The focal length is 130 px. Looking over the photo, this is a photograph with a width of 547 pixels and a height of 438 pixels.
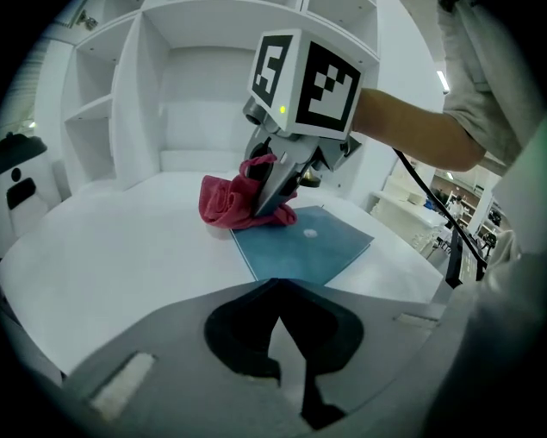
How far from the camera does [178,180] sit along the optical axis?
0.330m

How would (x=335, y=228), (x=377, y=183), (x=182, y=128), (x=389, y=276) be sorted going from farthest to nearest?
(x=377, y=183) → (x=182, y=128) → (x=335, y=228) → (x=389, y=276)

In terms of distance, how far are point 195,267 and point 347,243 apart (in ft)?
0.665

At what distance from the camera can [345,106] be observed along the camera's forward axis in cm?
6.6

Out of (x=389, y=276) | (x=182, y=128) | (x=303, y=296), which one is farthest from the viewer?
(x=182, y=128)

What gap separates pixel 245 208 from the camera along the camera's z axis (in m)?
0.150

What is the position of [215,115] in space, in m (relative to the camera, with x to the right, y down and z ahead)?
(-0.217, -0.384, 0.386)

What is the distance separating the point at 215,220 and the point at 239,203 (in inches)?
1.33

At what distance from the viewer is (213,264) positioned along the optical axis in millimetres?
122

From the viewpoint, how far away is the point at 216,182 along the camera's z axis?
0.162m

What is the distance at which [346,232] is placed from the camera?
0.211m

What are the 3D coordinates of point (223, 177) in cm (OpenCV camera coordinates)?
(-16.5, -13.8, 40.3)

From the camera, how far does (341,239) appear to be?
190 millimetres

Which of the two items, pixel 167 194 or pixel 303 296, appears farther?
pixel 167 194

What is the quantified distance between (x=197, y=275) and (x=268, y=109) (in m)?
0.149

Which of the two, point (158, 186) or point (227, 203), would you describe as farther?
point (158, 186)

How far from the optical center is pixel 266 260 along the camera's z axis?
144 mm

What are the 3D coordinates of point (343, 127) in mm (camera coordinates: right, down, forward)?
(51, -68, 77)

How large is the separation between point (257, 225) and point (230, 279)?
0.091m

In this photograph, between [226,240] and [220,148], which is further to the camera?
[220,148]

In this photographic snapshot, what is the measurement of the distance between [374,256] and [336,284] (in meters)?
0.104

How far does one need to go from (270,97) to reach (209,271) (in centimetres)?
15.3

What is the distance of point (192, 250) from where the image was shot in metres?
0.131
